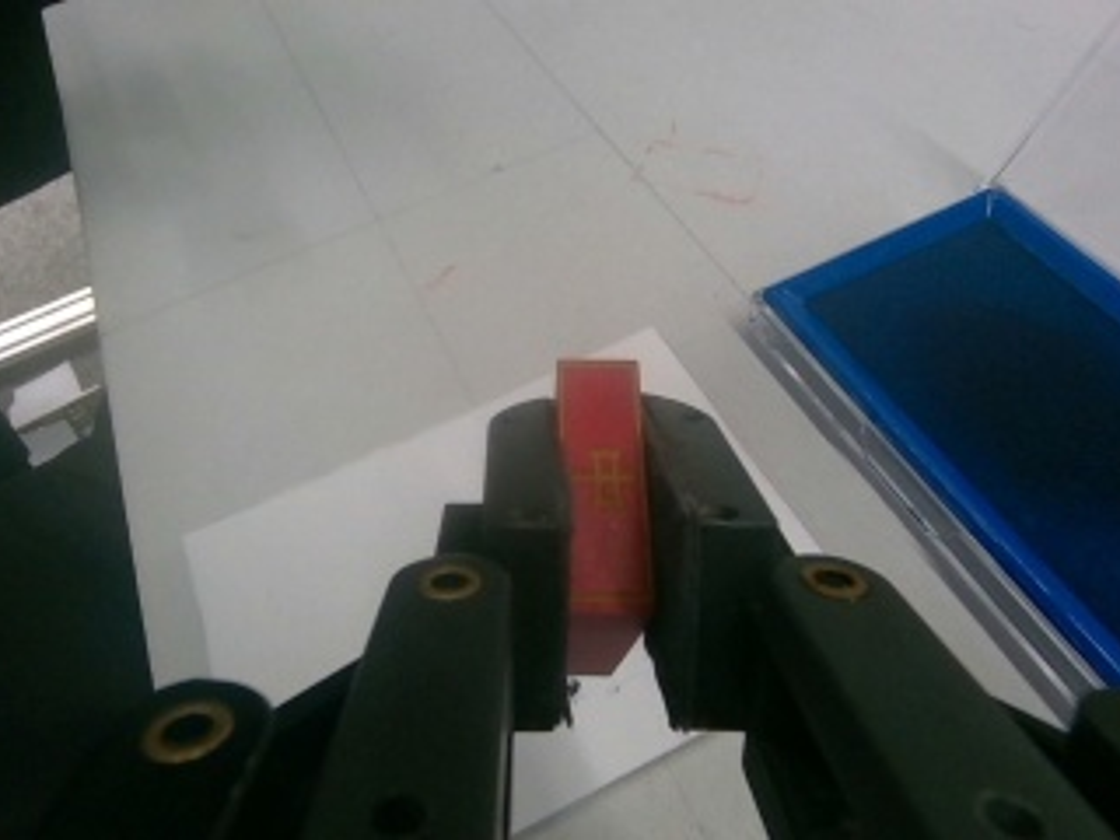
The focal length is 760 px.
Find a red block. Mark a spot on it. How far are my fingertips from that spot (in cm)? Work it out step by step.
Where the fingertips would meet: at (587, 463), depth ≈ 11.2 cm
Red block: at (596, 397), depth ≈ 10.4 cm
Forward = object depth - fingertip depth = 10.4 - 11.2 = -0.8 cm
Right of the fingertips ≈ 0.1 cm
Down from the fingertips ≈ -0.9 cm
Total distance = sqrt(forward^2 + right^2 + down^2) = sqrt((-0.8)^2 + 0.1^2 + (-0.9)^2) = 1.2 cm
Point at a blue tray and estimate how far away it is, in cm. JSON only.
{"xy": [1076, 428], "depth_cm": 18.5}
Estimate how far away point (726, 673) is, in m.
0.08
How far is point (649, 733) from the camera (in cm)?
17.2
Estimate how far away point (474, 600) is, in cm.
6.9
